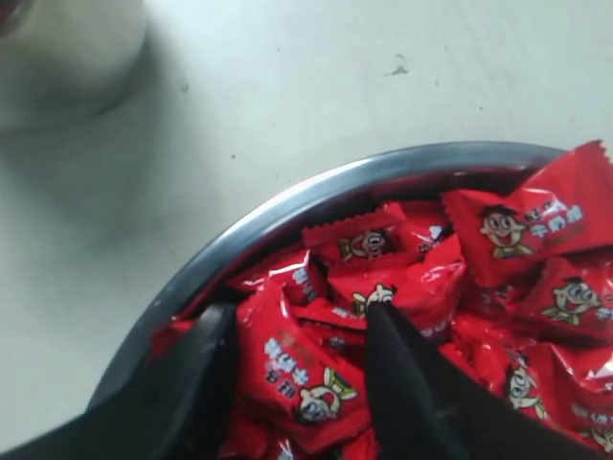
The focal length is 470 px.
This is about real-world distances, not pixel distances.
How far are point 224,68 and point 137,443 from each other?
5.34 inches

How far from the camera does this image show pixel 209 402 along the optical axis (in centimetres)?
8.9

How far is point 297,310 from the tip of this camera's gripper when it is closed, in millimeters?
12

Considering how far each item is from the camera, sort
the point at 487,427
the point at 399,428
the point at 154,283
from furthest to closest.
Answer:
the point at 154,283
the point at 399,428
the point at 487,427

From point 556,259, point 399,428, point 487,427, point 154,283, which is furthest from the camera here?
point 154,283

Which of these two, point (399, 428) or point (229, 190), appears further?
point (229, 190)

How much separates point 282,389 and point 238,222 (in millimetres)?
46

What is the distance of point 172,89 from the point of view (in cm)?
16.8

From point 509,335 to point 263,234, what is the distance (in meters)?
0.079

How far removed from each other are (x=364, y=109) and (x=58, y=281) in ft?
0.400

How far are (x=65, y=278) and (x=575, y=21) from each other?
20.7 centimetres

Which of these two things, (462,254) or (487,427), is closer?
(487,427)

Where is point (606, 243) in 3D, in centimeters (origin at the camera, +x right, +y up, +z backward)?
(8.3, -0.9, -13.2)

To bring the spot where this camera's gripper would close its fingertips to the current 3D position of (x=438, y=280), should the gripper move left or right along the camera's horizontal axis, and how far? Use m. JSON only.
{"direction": "right", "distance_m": 0.040}

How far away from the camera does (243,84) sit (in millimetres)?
170

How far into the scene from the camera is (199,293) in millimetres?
130

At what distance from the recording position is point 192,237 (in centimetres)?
16.5

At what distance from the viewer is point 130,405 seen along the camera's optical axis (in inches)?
2.83

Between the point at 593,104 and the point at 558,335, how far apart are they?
0.304ft

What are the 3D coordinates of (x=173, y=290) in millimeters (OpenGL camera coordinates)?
(-36, -22, -128)

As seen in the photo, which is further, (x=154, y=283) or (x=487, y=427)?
(x=154, y=283)

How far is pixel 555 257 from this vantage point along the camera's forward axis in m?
0.128

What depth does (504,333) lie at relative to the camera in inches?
5.60

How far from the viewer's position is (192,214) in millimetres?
166

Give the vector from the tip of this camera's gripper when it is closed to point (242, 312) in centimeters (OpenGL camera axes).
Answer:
(-1.6, 0.5, -0.2)

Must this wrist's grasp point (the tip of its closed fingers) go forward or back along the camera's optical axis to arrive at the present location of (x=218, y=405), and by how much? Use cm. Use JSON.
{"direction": "back", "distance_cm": 2.4}

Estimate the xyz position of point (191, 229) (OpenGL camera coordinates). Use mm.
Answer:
(-40, -7, -165)
